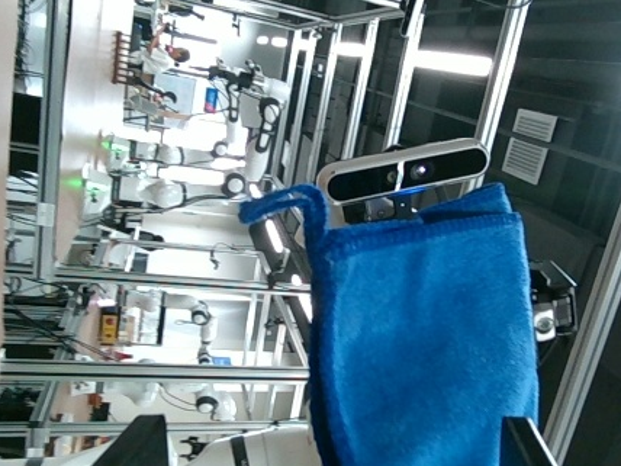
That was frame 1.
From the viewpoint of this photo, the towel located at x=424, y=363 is 193 millimetres away.
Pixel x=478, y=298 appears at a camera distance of 201 millimetres.
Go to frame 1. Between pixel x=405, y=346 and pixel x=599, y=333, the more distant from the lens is pixel x=599, y=333.
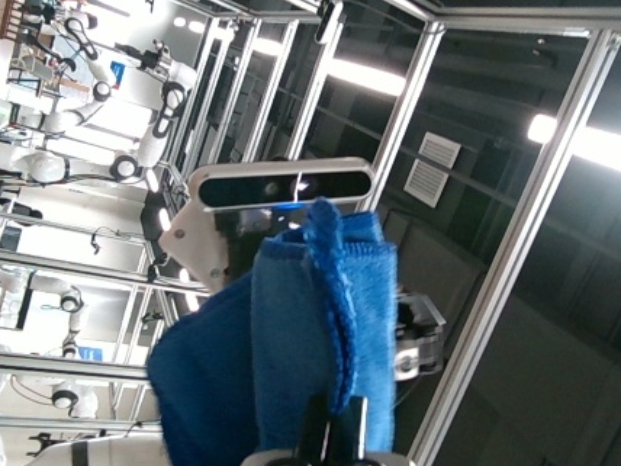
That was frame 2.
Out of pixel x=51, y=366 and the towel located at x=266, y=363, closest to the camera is the towel located at x=266, y=363.
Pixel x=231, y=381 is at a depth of 181 millimetres.
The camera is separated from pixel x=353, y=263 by 192 millimetres.
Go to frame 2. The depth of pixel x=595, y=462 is 2264 millimetres.
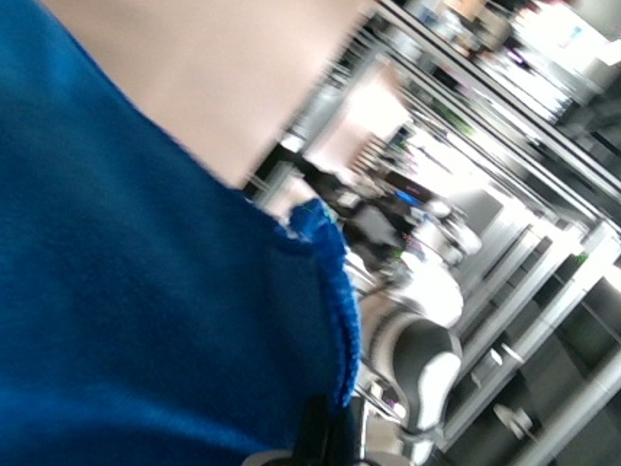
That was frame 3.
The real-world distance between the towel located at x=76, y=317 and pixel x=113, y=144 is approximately 62 millimetres.
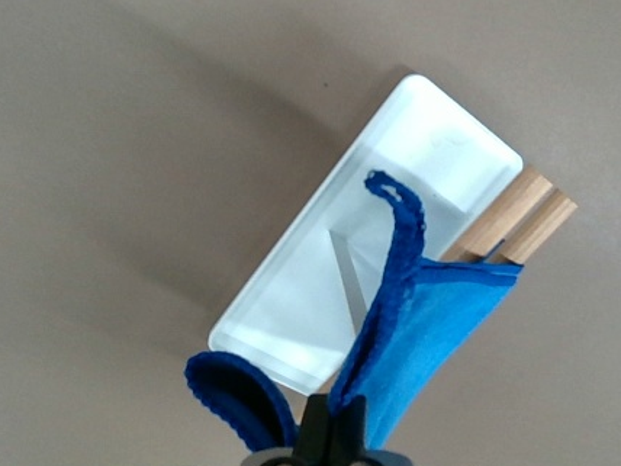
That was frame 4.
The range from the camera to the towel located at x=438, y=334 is 212 millimetres.
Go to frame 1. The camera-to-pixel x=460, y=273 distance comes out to 200 millimetres.
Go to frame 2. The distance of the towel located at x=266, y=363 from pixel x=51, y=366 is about 1656 millimetres.
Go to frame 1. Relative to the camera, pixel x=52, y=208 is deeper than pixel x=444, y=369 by 1791 millimetres.
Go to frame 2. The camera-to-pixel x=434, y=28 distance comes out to 1435 millimetres.
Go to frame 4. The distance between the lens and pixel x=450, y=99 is 355 millimetres.
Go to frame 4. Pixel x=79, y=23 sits 322 millimetres from the camera.
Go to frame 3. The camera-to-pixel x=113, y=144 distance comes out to 209 millimetres.
